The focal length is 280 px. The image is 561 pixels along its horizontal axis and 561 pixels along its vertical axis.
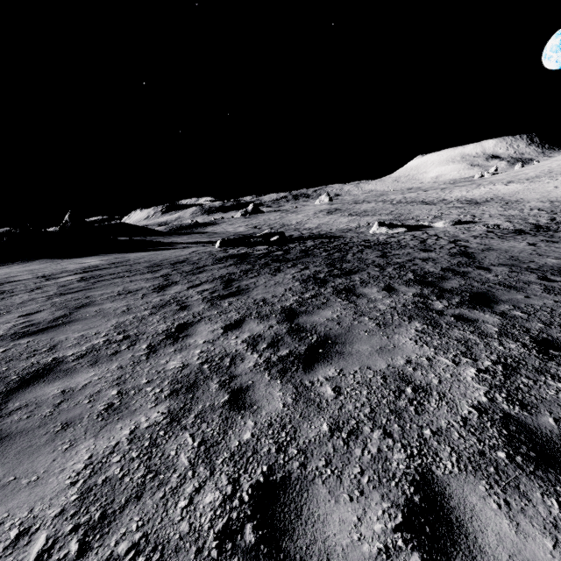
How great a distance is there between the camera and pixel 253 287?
8.23 metres

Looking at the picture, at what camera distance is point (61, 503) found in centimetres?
208

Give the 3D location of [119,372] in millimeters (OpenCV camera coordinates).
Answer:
(-2270, 1293, 3959)

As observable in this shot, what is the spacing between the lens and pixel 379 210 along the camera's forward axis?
5753cm

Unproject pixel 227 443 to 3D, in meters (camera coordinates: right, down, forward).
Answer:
(-0.48, 1.47, 2.54)

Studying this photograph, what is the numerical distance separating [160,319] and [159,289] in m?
3.13

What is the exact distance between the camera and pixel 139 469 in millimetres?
2330

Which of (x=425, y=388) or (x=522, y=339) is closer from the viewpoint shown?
(x=425, y=388)

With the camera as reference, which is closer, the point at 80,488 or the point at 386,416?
the point at 80,488

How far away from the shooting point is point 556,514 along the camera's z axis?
1.74 meters

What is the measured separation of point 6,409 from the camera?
10.8 ft

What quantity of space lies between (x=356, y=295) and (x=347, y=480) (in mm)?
4997

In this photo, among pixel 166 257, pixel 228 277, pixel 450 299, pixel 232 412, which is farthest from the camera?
pixel 166 257

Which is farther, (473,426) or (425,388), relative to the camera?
(425,388)

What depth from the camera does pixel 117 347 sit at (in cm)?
478

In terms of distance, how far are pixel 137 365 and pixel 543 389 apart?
4.95m

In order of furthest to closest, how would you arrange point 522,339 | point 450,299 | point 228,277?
point 228,277 > point 450,299 > point 522,339

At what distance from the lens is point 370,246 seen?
17.0 m

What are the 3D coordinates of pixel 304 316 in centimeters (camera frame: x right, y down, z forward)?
(48, 72, 559)

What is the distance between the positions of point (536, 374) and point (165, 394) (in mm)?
4230

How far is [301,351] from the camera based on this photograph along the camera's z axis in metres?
4.18

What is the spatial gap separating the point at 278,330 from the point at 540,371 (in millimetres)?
3514

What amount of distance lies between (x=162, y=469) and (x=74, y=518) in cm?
60
